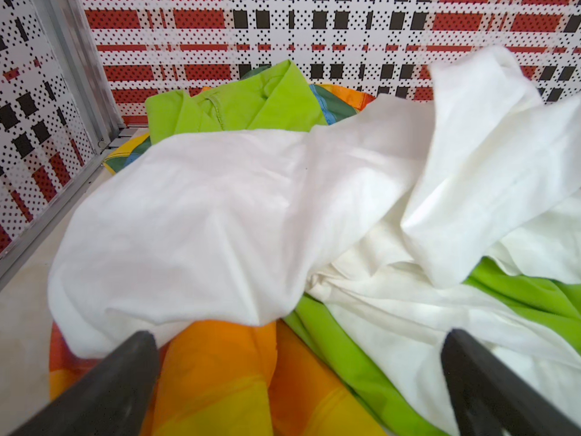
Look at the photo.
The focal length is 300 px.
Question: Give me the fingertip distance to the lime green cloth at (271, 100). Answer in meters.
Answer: approximately 0.262 m

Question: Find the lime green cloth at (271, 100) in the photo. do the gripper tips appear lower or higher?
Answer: lower

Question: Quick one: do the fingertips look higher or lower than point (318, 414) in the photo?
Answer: higher

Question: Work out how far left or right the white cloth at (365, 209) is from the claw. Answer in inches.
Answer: right by 1.6 in

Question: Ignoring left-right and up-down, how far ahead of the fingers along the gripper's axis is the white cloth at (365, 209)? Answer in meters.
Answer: approximately 0.083 m

